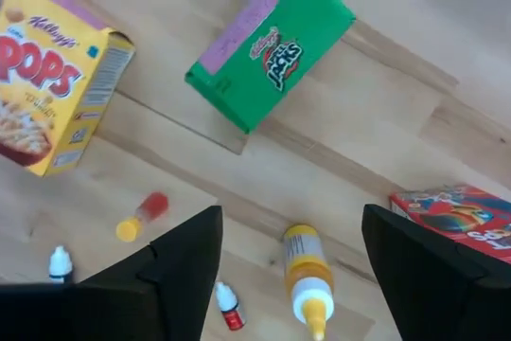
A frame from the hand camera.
Gripper-to-green box at 268,58 alignment offset, please. The offset is 0.012 metres to the left and 0.054 metres up.
Side offset from my fingertips to the yellow bottle at 308,278? 0.014 metres to the right, roughly.
How far forward of the tool tip is the green box at 268,58, along the tool axis? 0.050 metres more.
Say whether I should move up or down, in my camera's view, to point at the yellow bottle at 308,278. I'd say down.
What's the approach-axis offset to the yellow bottle at 308,278 from the fingertips? 0.073 metres forward.
